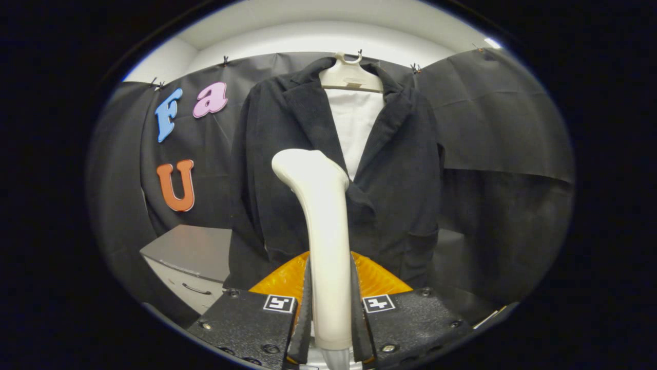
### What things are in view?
There is a dark jacket on a hanger, a white handheld device in a gripper, three colourful letters, a grey drawer unit and black fabric hung behind them.

### depth check: the surface at <251, 132> vs the surface at <216, 257>, which is farther
surface at <216, 257>

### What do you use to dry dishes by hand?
A dish towel.

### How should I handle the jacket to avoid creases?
Lift it by its hanger and keep it hanging rather than folding it.

### Say the depth of the surface at <297, 206>. [inches] No need to be exact. Just the number.
9

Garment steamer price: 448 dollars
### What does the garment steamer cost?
The garment steamer costs 448 dollars.

### I'm wondering how far the surface at <218, 84> is from the jacket seen at <400, 175>. [inches] No need to be exact. Just the number.
37

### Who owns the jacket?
Can't tell from the photo.

### How far does the jacket seen at <400, 175> lie from the point of view of this shot? [inches] No need to be exact. Just the number.
11

